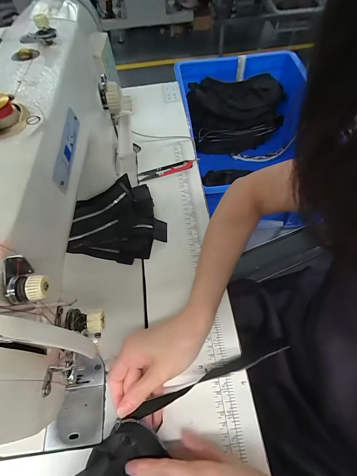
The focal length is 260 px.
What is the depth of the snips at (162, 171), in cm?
46.8
